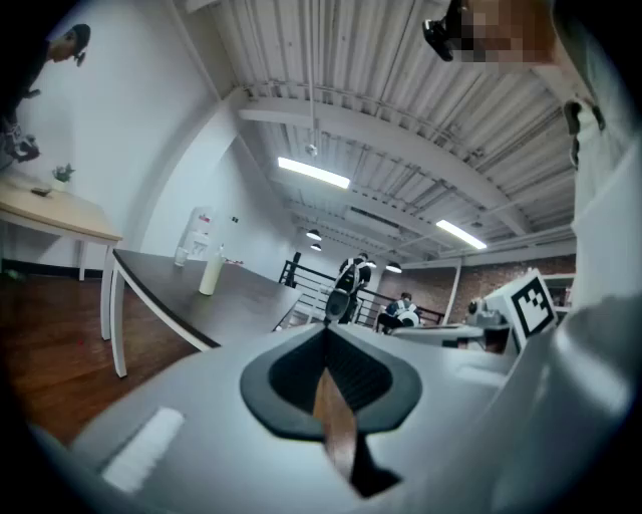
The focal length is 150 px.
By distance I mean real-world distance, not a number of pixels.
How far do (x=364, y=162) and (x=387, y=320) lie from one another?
7.887 feet

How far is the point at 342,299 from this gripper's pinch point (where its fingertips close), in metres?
1.995

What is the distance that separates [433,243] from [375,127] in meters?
3.594

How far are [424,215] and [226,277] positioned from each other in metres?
3.653

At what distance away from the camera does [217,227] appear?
2384 mm

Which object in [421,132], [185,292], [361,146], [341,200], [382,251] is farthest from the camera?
[382,251]

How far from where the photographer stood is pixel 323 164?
261.0cm

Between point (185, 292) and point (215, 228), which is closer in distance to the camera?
point (185, 292)

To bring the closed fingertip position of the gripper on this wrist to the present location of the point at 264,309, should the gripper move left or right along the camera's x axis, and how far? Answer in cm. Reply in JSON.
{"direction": "left", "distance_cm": 26.9}

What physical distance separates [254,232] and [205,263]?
2960mm

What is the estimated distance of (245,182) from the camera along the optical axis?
264.5cm

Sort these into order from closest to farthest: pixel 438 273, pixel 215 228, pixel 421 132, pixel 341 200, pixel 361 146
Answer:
pixel 421 132 → pixel 361 146 → pixel 215 228 → pixel 341 200 → pixel 438 273

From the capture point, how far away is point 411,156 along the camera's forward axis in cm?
138.9

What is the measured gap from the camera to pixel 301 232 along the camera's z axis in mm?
5513

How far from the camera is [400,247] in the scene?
4.368 m

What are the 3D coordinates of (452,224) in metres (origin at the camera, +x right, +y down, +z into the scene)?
(2.020, -0.421, 1.883)

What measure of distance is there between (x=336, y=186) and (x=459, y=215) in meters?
2.625

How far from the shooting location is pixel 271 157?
9.412 feet

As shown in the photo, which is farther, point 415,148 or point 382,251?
point 382,251

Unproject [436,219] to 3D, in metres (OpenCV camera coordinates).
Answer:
(2.522, -0.709, 2.812)

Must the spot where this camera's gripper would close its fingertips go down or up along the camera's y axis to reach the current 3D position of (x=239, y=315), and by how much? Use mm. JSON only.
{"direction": "down", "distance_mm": 180}

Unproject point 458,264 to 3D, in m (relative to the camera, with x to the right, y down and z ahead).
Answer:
(3.487, 0.327, 3.064)

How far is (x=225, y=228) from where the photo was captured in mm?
2612

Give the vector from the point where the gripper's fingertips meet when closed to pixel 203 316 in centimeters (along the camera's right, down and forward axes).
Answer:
(-36.6, 14.4, 25.9)

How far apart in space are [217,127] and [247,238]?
2530 mm

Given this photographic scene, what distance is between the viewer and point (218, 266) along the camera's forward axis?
1.752 ft

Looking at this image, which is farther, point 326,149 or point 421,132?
point 326,149
